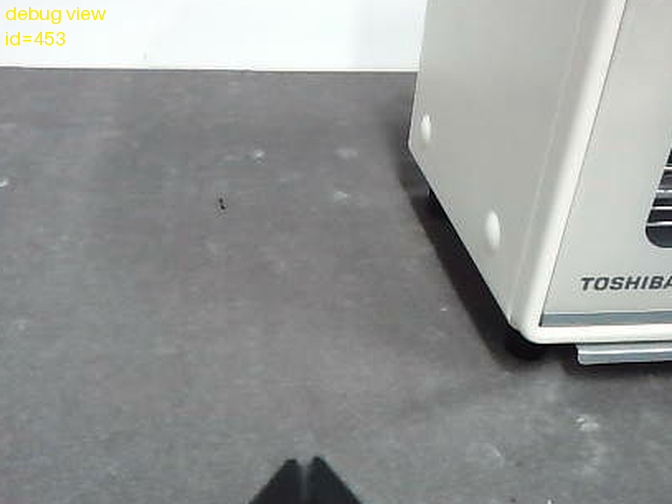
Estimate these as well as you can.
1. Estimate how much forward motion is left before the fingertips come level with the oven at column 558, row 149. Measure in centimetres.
Around 17.4 cm.
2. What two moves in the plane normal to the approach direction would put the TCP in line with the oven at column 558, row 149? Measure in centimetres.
Right: 9.2 cm and up: 2.5 cm.
